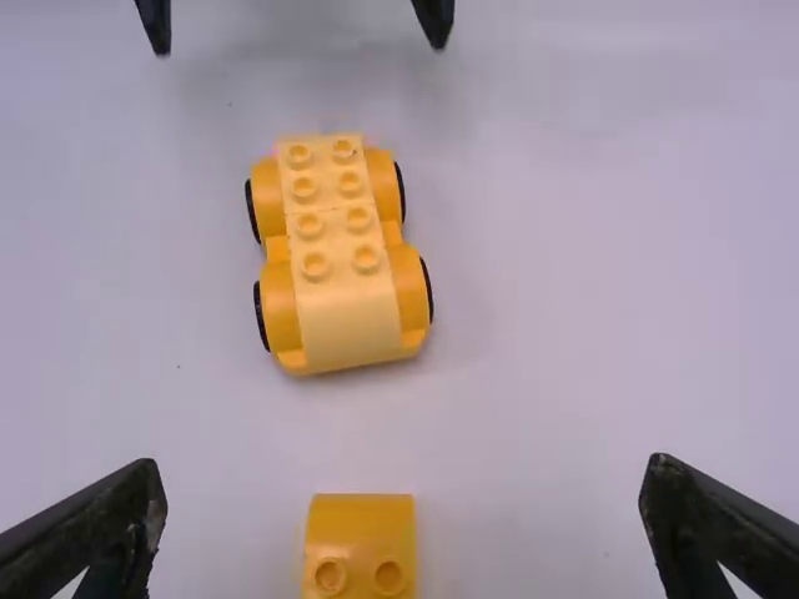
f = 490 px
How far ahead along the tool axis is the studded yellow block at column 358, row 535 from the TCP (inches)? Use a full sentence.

Counting only the direction the gripper points, the studded yellow block at column 358, row 535 is ahead of the jaw tips by 1.0 in.

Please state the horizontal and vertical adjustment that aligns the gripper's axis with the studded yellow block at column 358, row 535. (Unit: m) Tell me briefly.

It's 0.013 m to the left and 0.046 m down.

